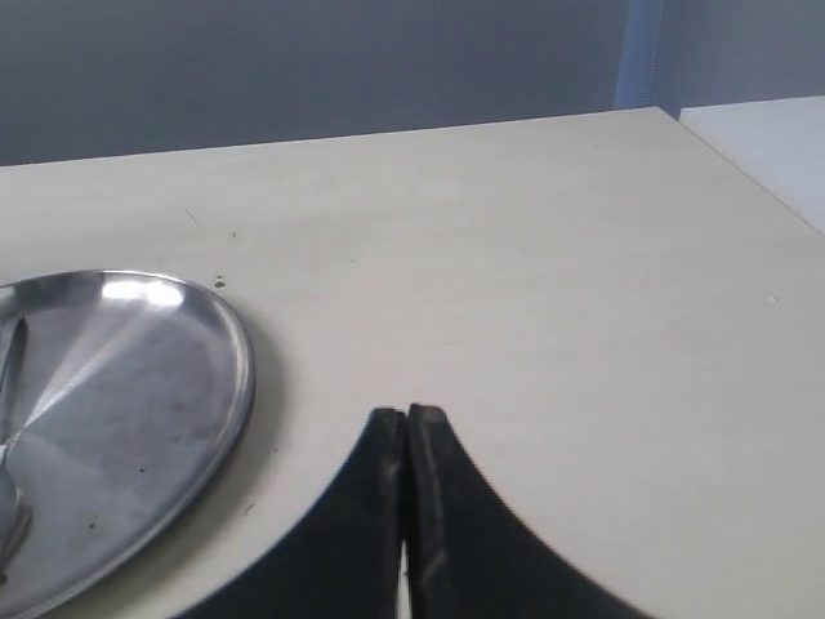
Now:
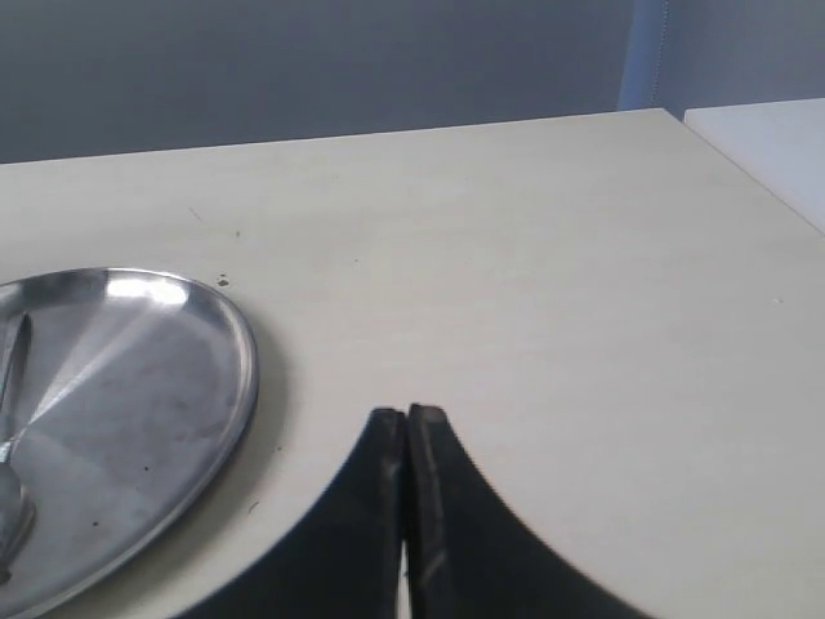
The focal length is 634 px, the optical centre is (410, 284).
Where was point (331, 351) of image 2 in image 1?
[328, 351]
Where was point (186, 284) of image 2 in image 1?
[182, 286]
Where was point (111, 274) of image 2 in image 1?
[107, 276]
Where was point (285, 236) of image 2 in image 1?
[281, 237]
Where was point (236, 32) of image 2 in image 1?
[232, 34]
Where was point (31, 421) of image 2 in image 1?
[27, 423]
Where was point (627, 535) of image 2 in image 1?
[624, 533]
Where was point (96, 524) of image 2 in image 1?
[92, 526]
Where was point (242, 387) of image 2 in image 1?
[239, 388]
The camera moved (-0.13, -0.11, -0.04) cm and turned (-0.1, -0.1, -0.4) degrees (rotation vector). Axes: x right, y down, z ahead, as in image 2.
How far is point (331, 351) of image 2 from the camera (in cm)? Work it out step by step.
Same point in image 1: (328, 351)
Lens distortion: small
With the camera's turn undone = (328, 351) rotated by (0.1, 0.1, 0.4) degrees = (329, 349)
Disparity in x = 329 - 331 = -2 px, too small to triangulate
Depth ~ 39.0 cm
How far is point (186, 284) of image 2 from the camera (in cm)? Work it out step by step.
Same point in image 1: (182, 286)
Lens distortion: small
With the camera's turn undone = (182, 286) rotated by (0.1, 0.1, 0.4) degrees = (183, 283)
Disparity in x = 183 - 186 = -3 px, too small to triangulate
Depth ~ 42.1 cm
